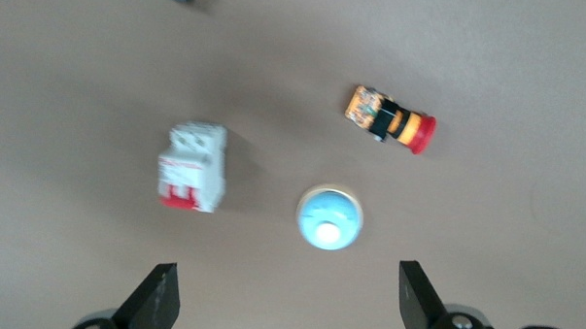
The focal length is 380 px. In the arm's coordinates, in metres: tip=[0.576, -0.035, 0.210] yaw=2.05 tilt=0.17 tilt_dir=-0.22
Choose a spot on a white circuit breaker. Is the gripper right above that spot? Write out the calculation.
White circuit breaker: pixel (192, 161)
Where the gripper would land: (323, 138)
Offset right in the picture: about -0.109 m
Offset up in the picture: about -0.006 m
Picture right, in the arm's axes = (cos(yaw), sin(yaw)) = (cos(2.05), sin(2.05)) = (-0.461, 0.887)
Picture up, in the arm's axes = (-sin(yaw), cos(yaw)) = (-0.887, -0.461)
Move = offset right * picture right + offset up * picture up = -0.109 * (-0.461, 0.887) + (-0.006) * (-0.887, -0.461) = (0.056, -0.094) m
Goal = tip + move = (0.576, -0.035) + (0.056, -0.094) = (0.632, -0.129) m
Distance to move = sqrt(0.056^2 + (-0.094)^2) = 0.109 m
Lined up (within 0.02 m)? 0.109 >= 0.02, so no
